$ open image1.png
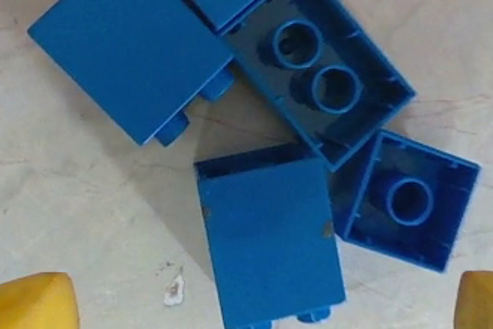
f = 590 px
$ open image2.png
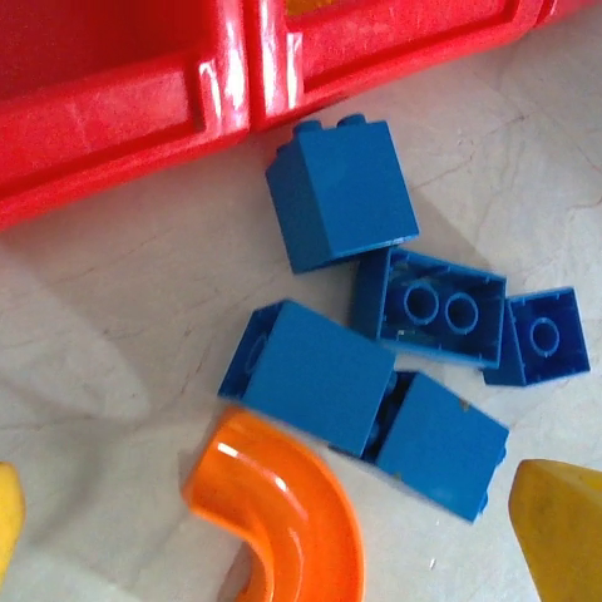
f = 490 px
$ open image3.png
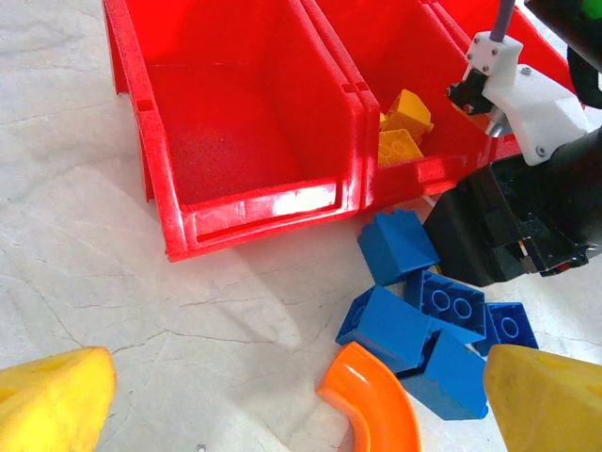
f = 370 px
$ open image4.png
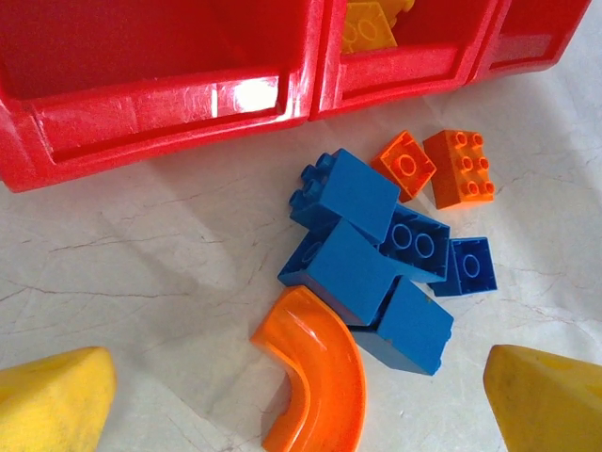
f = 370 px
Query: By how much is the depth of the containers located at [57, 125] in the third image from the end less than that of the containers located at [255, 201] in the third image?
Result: 8.6 cm.
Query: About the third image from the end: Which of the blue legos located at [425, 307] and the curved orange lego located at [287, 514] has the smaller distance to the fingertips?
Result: The curved orange lego.
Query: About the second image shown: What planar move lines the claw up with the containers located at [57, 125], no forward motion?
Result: 4.8 cm to the left, then 5.9 cm up.
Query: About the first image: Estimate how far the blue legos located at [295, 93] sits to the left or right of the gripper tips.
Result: 0.9 cm to the right.
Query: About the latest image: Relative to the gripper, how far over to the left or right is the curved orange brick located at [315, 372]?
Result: 0.8 cm to the right.
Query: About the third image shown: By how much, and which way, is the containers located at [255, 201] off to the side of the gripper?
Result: 2.2 cm to the left.
